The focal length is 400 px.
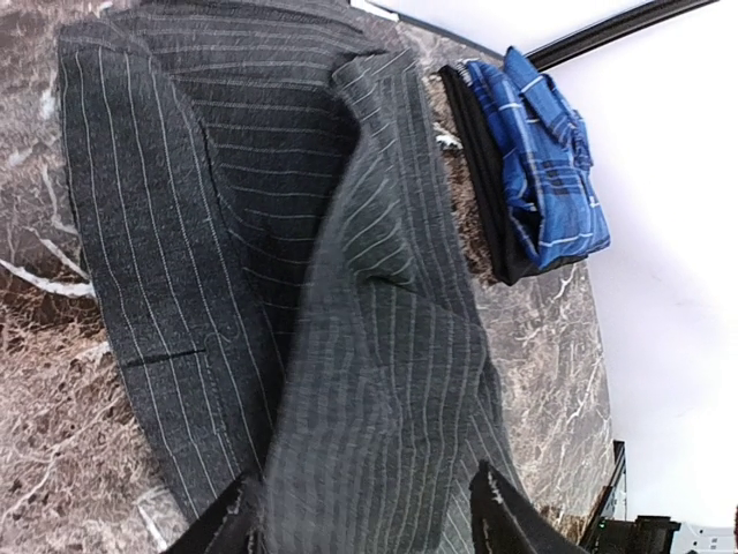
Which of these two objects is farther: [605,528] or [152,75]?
[605,528]

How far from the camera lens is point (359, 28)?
0.262 m

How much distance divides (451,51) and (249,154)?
31.3cm

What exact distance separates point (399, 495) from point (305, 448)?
7.6 cm

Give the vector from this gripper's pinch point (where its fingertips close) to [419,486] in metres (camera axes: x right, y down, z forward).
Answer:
(0.035, 0.076, 0.130)

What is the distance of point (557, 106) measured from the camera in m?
0.361

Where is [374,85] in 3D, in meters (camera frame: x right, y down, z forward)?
(0.010, -0.126, 0.239)

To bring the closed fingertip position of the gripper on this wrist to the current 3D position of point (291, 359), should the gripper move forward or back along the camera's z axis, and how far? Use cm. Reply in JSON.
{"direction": "forward", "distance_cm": 9.0}

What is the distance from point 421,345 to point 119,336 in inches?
6.80

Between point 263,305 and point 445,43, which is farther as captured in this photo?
point 445,43

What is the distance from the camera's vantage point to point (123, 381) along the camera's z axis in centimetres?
14.2

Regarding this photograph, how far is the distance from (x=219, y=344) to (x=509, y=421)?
276 mm

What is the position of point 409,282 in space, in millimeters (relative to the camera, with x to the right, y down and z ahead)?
(32, 2, 249)

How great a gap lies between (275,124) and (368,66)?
8.9 centimetres

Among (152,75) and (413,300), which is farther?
(413,300)

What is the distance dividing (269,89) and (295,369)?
5.94 inches

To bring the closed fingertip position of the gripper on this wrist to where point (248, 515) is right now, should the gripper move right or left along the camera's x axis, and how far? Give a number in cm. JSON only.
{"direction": "left", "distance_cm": 2.5}

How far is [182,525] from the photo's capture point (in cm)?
14.6

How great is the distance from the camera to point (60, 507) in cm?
11.4

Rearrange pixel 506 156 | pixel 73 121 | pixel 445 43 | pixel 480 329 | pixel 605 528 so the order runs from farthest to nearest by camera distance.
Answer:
pixel 605 528 → pixel 445 43 → pixel 506 156 → pixel 480 329 → pixel 73 121

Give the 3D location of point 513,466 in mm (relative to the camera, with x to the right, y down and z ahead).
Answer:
(136, 165, 303)

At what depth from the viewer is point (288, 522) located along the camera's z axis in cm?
17.2

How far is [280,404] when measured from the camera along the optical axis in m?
0.178

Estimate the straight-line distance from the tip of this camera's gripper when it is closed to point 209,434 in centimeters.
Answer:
9.9

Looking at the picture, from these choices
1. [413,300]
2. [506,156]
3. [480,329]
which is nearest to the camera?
[413,300]

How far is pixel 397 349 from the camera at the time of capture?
0.233 m

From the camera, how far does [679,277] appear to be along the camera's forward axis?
19.56 inches
